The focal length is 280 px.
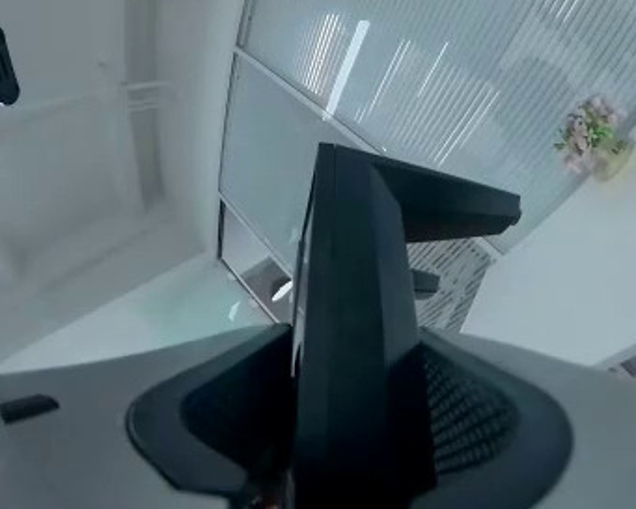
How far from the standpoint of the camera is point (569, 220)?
520mm

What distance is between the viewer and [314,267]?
106 millimetres

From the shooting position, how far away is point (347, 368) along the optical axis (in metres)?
0.09

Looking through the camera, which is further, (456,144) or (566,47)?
(456,144)

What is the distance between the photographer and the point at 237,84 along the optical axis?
4.294 ft

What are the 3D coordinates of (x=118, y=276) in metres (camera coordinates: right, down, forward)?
(-1.948, 0.290, 2.562)

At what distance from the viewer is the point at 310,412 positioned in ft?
0.27

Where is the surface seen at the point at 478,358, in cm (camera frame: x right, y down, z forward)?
(4.7, 3.4, 7.8)

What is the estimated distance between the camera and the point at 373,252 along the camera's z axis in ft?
0.36

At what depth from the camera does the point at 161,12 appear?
1.47m

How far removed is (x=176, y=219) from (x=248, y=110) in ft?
6.51

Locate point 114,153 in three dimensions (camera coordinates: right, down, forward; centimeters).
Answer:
(-182.8, -80.0, 214.2)

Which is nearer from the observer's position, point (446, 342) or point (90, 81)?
point (446, 342)

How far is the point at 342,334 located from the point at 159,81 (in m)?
2.60

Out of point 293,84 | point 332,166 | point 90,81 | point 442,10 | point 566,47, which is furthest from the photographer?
point 90,81

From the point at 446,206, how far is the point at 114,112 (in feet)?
8.76

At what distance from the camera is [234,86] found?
1.34 metres

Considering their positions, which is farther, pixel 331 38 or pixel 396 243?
pixel 331 38

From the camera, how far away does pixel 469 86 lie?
0.65m

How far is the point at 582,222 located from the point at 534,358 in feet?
2.08

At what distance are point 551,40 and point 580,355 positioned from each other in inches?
28.93

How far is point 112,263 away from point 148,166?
1033 mm

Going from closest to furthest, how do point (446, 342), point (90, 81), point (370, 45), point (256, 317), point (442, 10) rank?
point (446, 342) < point (442, 10) < point (370, 45) < point (90, 81) < point (256, 317)
